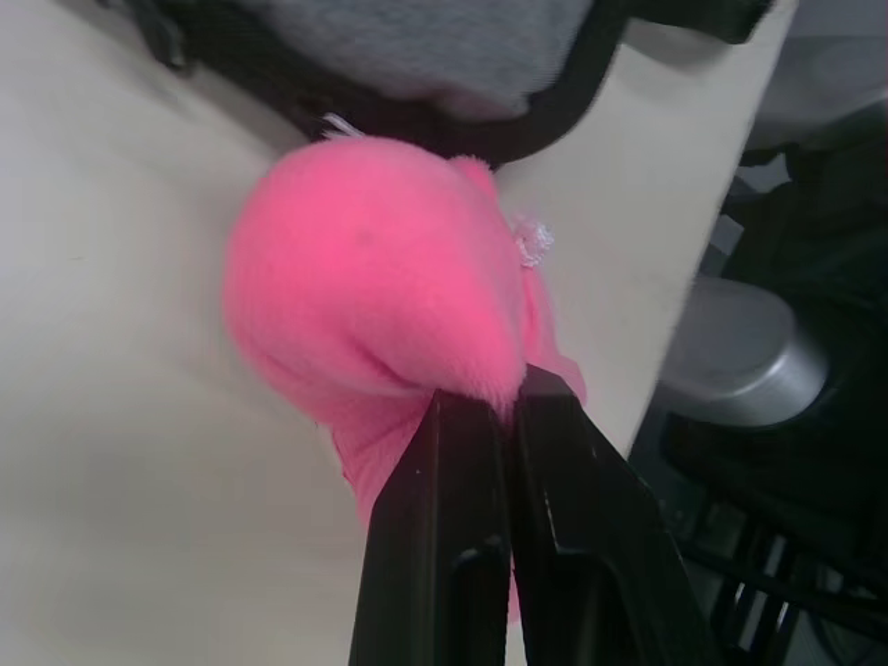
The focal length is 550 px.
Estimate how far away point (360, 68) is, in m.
0.12
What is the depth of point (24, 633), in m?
0.11
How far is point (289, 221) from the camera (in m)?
0.08
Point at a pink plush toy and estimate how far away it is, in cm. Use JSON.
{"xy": [380, 290], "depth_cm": 7.5}
